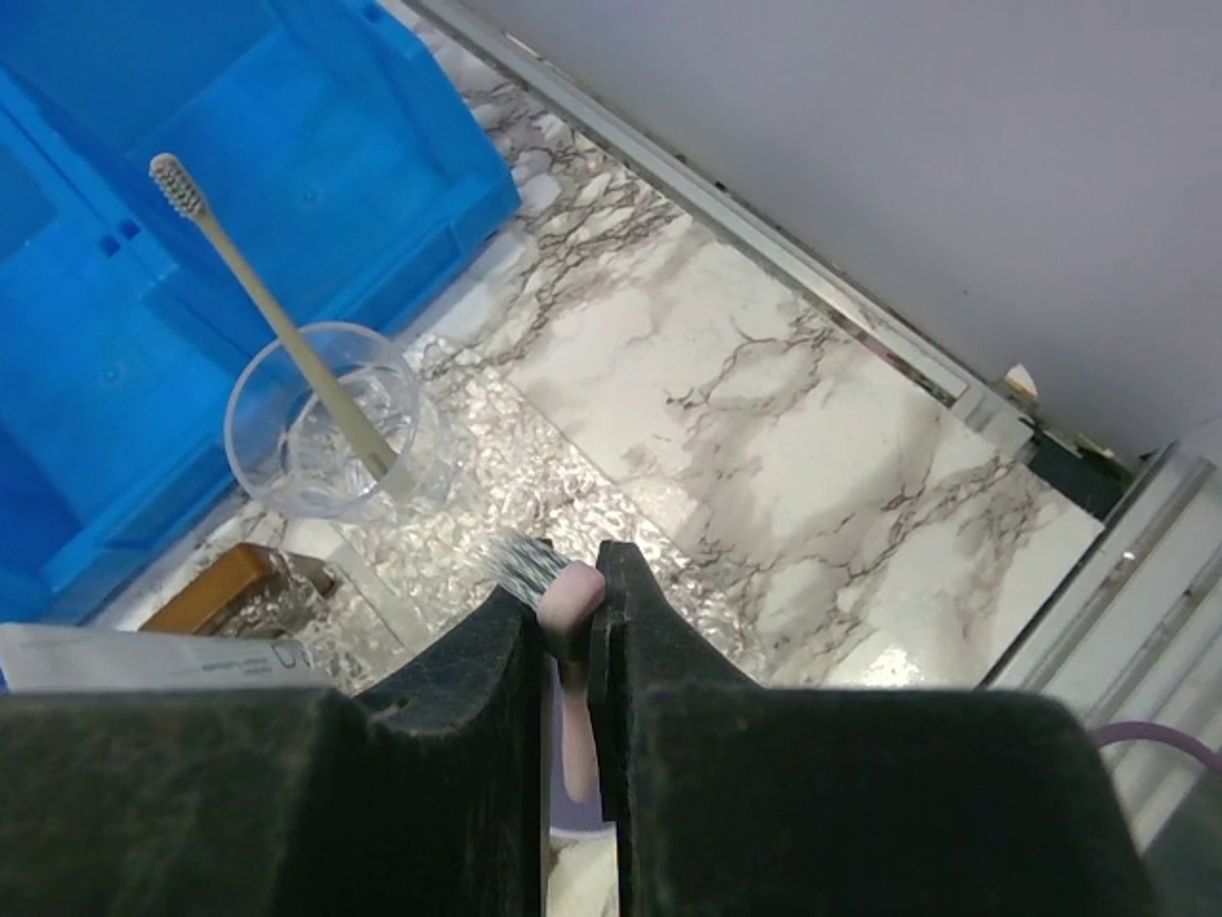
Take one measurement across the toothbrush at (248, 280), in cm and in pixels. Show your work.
Actual span ≈ 15.6 cm
Edges: (157, 157), (388, 470)
Span in the image = √((388 - 157)² + (470 - 157)²) = 389 px
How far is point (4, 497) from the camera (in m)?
0.364
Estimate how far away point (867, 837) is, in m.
0.031
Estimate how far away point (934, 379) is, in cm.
39.7
